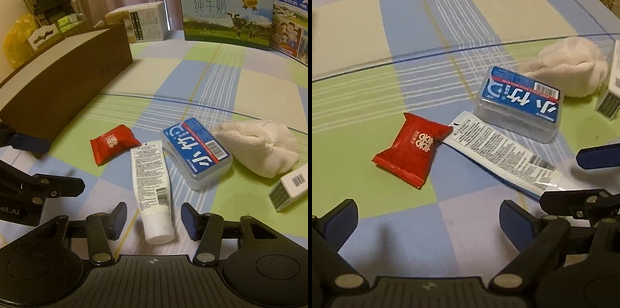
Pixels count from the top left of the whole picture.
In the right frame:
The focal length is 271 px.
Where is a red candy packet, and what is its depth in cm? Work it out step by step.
Pixel: (413, 149)
Edges: (395, 176), (427, 119)
Size in the image = √((427 - 395)² + (176 - 119)²) = 65 px
Physical size ≈ 5.7 cm
Depth = focal length × physical size / size in the image = 271 × 5.7 / 65 = 23.8 cm
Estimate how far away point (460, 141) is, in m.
0.249
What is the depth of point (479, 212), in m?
0.218
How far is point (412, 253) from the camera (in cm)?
19.8
